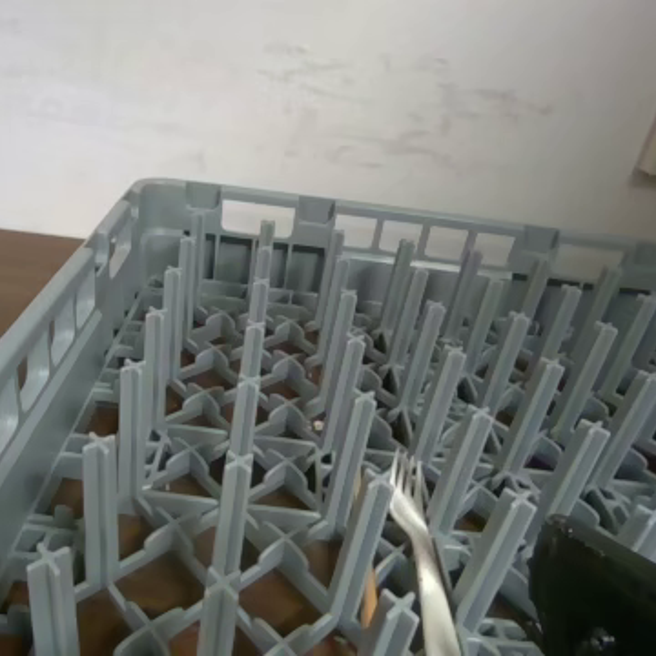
* **end effector to the fork axial (mm):** 168
* **sideways offset of the fork from fingertips (mm; use signs: + is right):** +80
